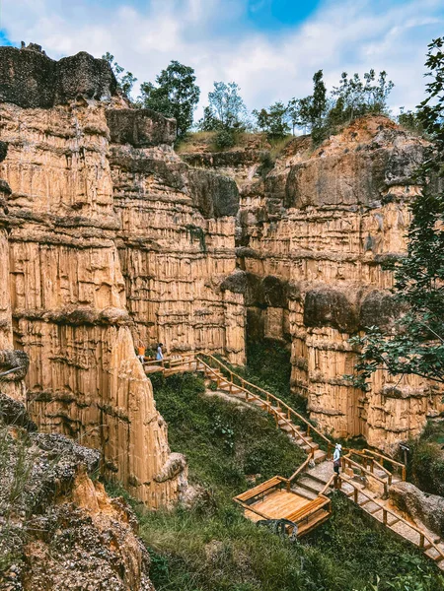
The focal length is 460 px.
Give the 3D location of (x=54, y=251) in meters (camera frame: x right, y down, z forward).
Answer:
(-4.80, -1.26, 13.21)

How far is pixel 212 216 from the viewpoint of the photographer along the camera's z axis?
2205cm

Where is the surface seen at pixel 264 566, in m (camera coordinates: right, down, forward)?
(0.76, 4.79, 8.10)

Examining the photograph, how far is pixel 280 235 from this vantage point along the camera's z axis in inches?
964

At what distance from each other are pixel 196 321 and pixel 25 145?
1155 cm

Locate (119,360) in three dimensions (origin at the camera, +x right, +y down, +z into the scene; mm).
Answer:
(-2874, 1819, 12945)

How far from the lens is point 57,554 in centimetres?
418

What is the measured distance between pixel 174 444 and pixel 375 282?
33.1 feet

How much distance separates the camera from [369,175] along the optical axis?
61.4ft

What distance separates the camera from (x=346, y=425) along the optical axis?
1931 centimetres

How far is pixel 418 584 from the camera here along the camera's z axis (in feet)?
25.5

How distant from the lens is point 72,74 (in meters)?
13.4

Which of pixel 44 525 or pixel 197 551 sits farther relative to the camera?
pixel 197 551

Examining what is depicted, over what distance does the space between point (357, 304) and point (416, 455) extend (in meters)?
5.99

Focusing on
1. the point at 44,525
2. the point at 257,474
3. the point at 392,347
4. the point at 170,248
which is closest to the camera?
the point at 44,525

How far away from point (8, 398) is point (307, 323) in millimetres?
15363

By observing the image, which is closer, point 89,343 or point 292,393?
point 89,343

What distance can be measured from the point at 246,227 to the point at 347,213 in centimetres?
774

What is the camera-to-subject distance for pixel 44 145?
43.0ft

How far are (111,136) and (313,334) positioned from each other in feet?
39.0

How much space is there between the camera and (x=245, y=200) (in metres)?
26.3

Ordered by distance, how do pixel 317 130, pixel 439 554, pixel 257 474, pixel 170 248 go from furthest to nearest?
pixel 317 130 → pixel 170 248 → pixel 257 474 → pixel 439 554

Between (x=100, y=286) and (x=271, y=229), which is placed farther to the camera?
(x=271, y=229)
